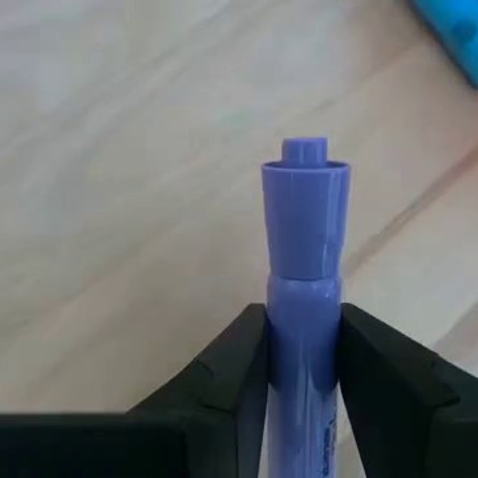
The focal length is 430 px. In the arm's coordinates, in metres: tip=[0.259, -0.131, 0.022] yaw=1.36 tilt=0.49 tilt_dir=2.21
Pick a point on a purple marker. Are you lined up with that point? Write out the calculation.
Purple marker: pixel (302, 287)
Going straight down, the gripper lands at: (295, 317)
Error right in the image ≈ -0.008 m
Error up in the image ≈ 0.010 m
Image right, in the arm's axes = (cos(yaw), sin(yaw)) = (cos(1.36), sin(1.36)) = (0.209, 0.978)
Image up, in the arm's axes = (-sin(yaw), cos(yaw)) = (-0.978, 0.209)
Move = error right · image right + error up · image up = -0.008 · (0.209, 0.978) + 0.010 · (-0.978, 0.209) = (-0.011, -0.006) m
Target = tip + move = (0.259, -0.131) + (-0.011, -0.006) = (0.248, -0.137) m
Distance to move = √((-0.011)² + (-0.006)²) = 0.013 m
Lined up (within 0.02 m)? 0.013 < 0.02, so yes
